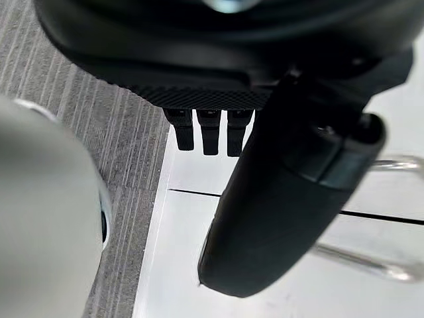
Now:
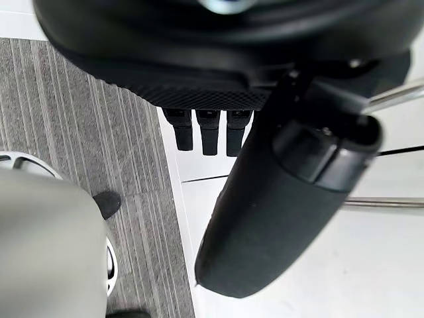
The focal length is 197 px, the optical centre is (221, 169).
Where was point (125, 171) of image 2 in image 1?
[119, 160]
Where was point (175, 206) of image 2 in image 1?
[153, 211]
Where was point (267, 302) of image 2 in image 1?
out of view
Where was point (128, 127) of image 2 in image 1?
[139, 122]
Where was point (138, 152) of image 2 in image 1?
[138, 147]
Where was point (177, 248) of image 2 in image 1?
[137, 254]
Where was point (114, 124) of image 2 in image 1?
[127, 114]
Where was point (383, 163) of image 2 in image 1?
[356, 225]
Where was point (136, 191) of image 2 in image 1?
[121, 183]
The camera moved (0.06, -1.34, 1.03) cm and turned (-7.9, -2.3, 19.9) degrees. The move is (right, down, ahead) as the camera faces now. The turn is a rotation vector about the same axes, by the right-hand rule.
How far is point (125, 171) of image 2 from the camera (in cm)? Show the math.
Same point in image 1: (119, 160)
Lens distortion: small
Corrected for the turn = (119, 160) rotated by (7.9, 2.3, -19.9) degrees = (127, 167)
Disparity in y = 167 - 171 = -4 px, too small to triangulate
Depth by eye ≈ 60.5 cm
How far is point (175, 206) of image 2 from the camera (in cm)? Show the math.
Same point in image 1: (153, 211)
Lens distortion: small
Corrected for the turn = (153, 211) rotated by (7.9, 2.3, -19.9) degrees = (176, 202)
Disparity in y = 202 - 206 = -4 px, too small to triangulate
Depth by eye ≈ 66.4 cm
